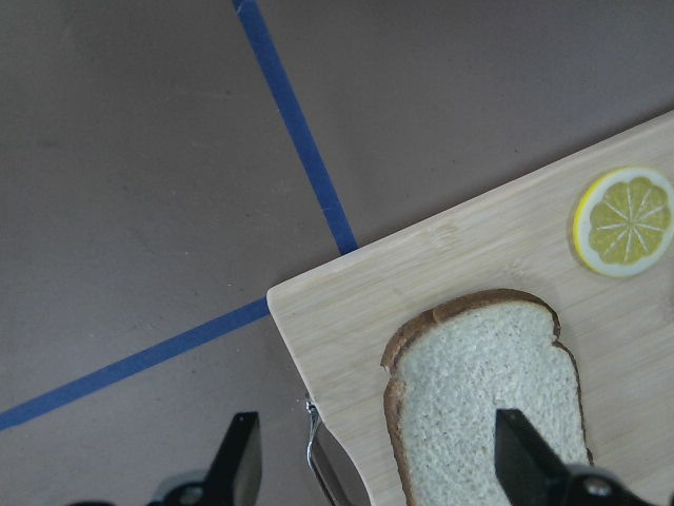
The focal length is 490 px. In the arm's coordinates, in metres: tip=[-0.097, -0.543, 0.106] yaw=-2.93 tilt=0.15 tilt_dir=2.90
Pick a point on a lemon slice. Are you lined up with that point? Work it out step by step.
Lemon slice: pixel (623, 227)
Spot straight below the gripper: (339, 336)
Error right in the image ~ 0.149 m
Error up in the image ~ 0.051 m
Image right, in the arm's axes = (cos(yaw), sin(yaw)) = (cos(-2.93), sin(-2.93)) = (-0.978, -0.210)
Image up, in the arm's axes = (-sin(yaw), cos(yaw)) = (0.210, -0.978)
Move = error right * image right + error up * image up = 0.149 * (-0.978, -0.210) + 0.051 * (0.210, -0.978) = (-0.135, -0.081) m
Goal = tip + move = (-0.097, -0.543) + (-0.135, -0.081) = (-0.232, -0.624) m
Distance to move = sqrt((-0.135)**2 + (-0.081)**2) = 0.157 m
Lined up (within 0.02 m)? 0.157 >= 0.02, so no
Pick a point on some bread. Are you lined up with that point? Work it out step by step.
Bread: pixel (486, 352)
Spot straight below the gripper: (339, 336)
Error right in the image ~ 0.074 m
Error up in the image ~ -0.011 m
Image right, in the arm's axes = (cos(yaw), sin(yaw)) = (cos(-2.93), sin(-2.93)) = (-0.978, -0.210)
Image up, in the arm's axes = (-sin(yaw), cos(yaw)) = (0.210, -0.978)
Move = error right * image right + error up * image up = 0.074 * (-0.978, -0.210) + (-0.011) * (0.210, -0.978) = (-0.075, -0.005) m
Goal = tip + move = (-0.097, -0.543) + (-0.075, -0.005) = (-0.172, -0.548) m
Distance to move = sqrt((-0.075)**2 + (-0.005)**2) = 0.075 m
Lined up (within 0.02 m)? 0.075 >= 0.02, so no
